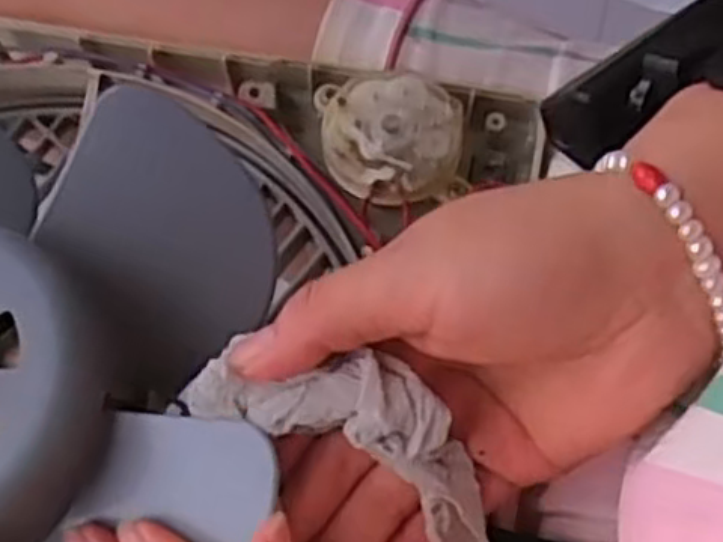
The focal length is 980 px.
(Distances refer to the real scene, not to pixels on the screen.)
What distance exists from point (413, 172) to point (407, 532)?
0.14 metres

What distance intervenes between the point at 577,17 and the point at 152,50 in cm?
69.0

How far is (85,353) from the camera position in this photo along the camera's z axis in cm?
30.3

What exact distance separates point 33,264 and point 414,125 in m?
0.14

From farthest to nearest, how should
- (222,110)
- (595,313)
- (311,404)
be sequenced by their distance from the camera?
(222,110) > (311,404) > (595,313)

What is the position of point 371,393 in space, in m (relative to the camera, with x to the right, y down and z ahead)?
(0.003, 0.033, 0.261)

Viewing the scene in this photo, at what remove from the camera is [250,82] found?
1.329ft

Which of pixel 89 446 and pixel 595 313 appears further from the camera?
pixel 89 446

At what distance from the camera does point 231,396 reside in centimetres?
28.2

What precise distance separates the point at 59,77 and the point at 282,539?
9.05 inches

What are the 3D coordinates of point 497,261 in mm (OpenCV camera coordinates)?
(33, -2, 239)

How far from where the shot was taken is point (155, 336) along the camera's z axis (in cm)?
32.7

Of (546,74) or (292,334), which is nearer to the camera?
(292,334)

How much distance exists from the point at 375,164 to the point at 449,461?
12.7 centimetres

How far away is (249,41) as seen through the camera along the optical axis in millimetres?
418

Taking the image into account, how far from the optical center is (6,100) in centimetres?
41.3

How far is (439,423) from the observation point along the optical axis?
26.3 centimetres

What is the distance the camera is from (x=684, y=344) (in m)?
0.24

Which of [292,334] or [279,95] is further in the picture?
[279,95]

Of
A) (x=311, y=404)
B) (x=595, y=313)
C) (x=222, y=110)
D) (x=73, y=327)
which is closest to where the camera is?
(x=595, y=313)

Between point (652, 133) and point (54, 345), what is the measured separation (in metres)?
0.18

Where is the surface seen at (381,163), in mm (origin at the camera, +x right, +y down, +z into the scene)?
(8, -40, 365)

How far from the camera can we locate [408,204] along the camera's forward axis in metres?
0.37
